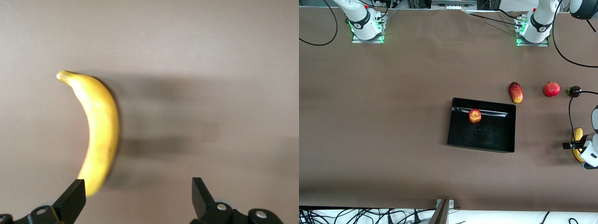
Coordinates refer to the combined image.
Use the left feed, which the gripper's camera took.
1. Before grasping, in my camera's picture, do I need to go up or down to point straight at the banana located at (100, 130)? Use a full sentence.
In the wrist camera frame, the gripper points at the banana located at (100, 130) by going up.
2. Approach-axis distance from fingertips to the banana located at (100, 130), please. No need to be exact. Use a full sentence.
Along the tool axis, the banana located at (100, 130) sits beyond the tool tip by 7 cm.
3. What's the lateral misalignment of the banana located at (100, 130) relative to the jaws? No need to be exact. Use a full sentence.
In the left-right direction, the banana located at (100, 130) is displaced from the claw by 5 cm to the left.
